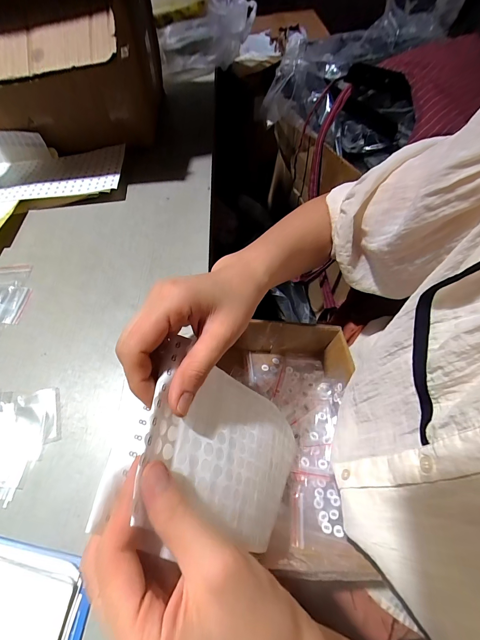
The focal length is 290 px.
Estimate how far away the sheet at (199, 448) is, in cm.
24.0
